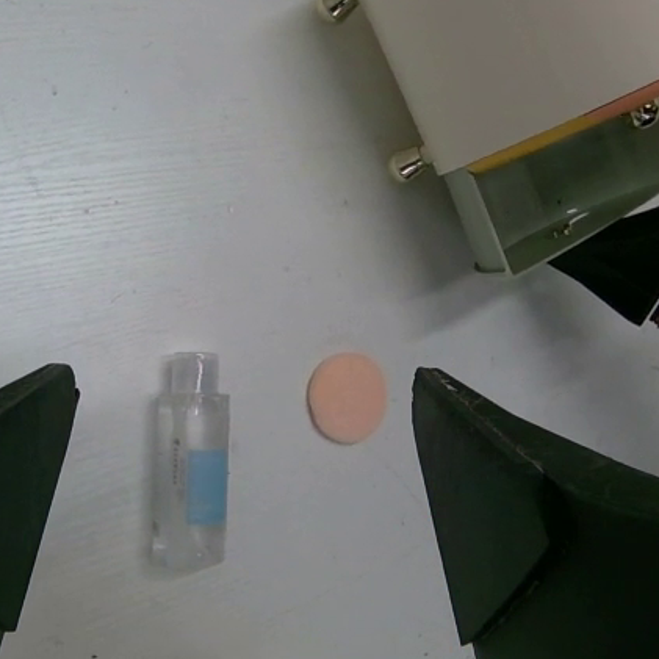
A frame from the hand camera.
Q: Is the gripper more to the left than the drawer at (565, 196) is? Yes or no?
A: Yes.
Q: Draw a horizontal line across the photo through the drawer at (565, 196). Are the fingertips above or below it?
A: Below.
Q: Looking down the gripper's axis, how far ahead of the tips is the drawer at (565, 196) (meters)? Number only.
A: 0.311
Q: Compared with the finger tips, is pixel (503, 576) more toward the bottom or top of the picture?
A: Bottom.
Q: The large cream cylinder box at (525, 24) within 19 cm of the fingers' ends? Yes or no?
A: No.
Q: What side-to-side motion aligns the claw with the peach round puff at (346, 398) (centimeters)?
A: 6.1 to the right
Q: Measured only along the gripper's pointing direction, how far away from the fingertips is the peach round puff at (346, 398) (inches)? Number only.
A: 5.4
